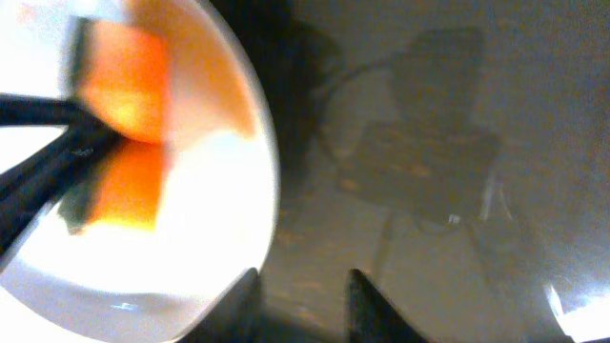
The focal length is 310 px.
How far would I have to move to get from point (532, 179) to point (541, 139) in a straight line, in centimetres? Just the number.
1.4
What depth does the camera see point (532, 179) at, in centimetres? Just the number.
10.7
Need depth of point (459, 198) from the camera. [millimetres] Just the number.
118
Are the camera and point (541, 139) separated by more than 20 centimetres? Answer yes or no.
No
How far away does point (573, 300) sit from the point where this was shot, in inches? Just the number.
4.5
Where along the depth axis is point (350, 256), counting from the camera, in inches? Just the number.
5.6
